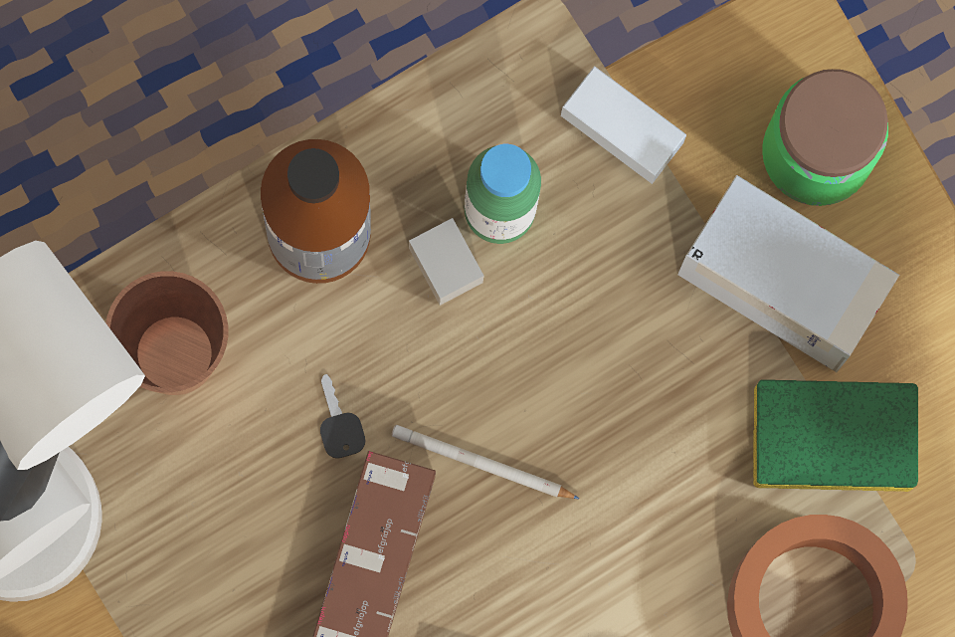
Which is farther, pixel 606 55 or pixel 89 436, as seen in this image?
pixel 606 55

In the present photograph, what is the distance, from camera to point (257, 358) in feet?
7.663

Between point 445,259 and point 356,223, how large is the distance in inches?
4.63

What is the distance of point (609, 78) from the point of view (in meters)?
2.342

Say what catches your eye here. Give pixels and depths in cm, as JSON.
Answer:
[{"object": "pen", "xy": [480, 462], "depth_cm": 232.0}, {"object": "box", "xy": [787, 274], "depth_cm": 228.1}]

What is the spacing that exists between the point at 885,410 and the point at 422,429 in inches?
11.34

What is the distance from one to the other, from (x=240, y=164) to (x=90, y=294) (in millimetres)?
832

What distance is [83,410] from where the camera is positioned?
187.2 centimetres

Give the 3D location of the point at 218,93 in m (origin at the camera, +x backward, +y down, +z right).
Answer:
(-3.172, -0.191, -0.220)

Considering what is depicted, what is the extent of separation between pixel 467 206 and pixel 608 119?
0.107 metres

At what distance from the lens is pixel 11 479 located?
1905 millimetres

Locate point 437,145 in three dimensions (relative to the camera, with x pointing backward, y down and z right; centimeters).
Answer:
(-236.0, -10.9, -2.5)

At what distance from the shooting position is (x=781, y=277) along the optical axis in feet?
7.483

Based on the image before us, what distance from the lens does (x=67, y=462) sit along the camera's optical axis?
7.504 ft

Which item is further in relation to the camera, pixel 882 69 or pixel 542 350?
pixel 882 69

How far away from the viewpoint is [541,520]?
2.323 metres

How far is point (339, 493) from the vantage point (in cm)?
232.3

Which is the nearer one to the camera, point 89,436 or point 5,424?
point 5,424
